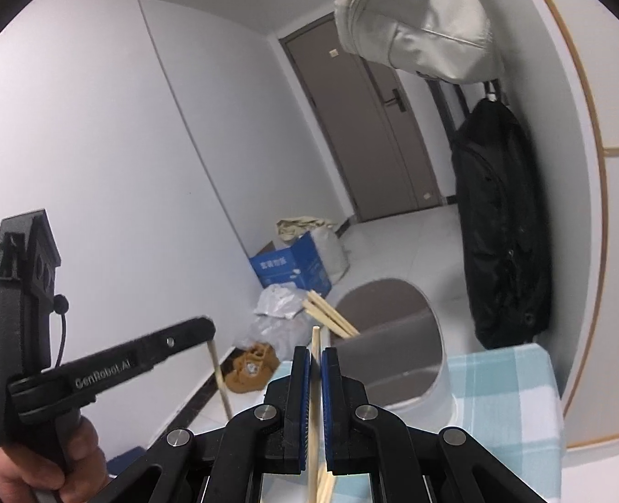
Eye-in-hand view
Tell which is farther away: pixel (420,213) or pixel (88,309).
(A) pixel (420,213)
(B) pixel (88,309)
(A)

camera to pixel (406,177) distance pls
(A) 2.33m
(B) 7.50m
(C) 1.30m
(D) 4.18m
(A)

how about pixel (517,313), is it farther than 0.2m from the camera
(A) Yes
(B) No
(A)

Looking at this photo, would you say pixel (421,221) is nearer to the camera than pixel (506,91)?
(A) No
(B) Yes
(A)

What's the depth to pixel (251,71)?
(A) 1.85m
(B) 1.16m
(A)

